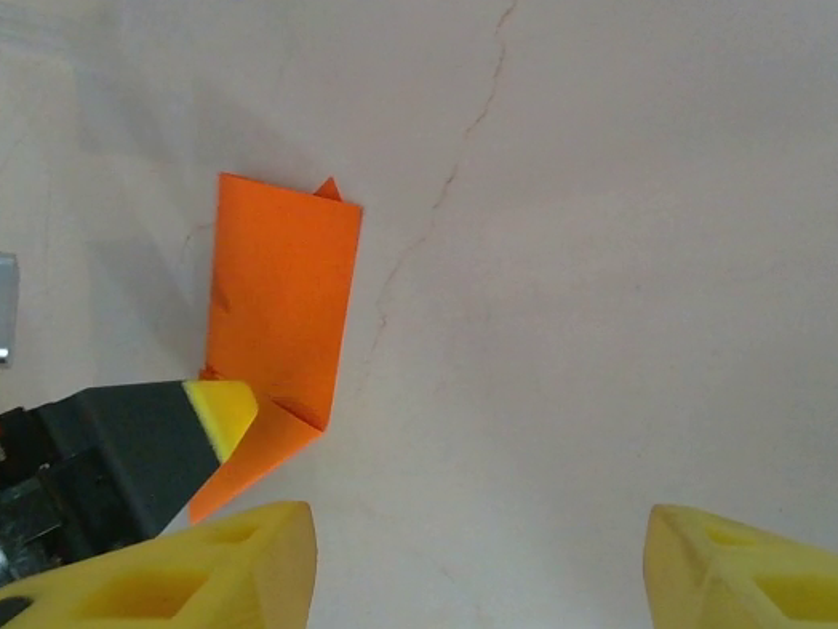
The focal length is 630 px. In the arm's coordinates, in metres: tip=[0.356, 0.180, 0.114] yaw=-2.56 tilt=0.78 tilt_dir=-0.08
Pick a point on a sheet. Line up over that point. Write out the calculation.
Sheet: at (283, 295)
Spot straight below the gripper: (704, 426)
Gap right in the image ≈ -0.191 m
Gap up in the image ≈ 0.036 m
Image right, in the arm's axes = (cos(yaw), sin(yaw)) = (cos(-2.56), sin(-2.56)) = (-0.836, -0.549)
Image up, in the arm's axes = (-sin(yaw), cos(yaw)) = (0.549, -0.836)
Move = gap right · image right + gap up · image up = -0.191 · (-0.836, -0.549) + 0.036 · (0.549, -0.836) = (0.179, 0.075) m
Goal = tip + move = (0.356, 0.180) + (0.179, 0.075) = (0.535, 0.255) m
Length of the move = √(0.179² + 0.075²) = 0.194 m
Lined up before moving (within 0.02 m)? 0.194 ≥ 0.02, so no
